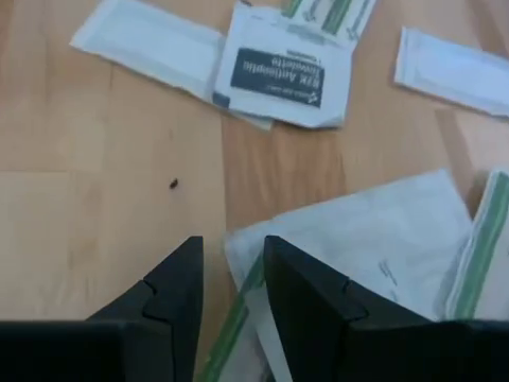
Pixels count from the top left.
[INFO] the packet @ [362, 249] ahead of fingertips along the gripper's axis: 9 millimetres.
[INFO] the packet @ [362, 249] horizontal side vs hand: Right.
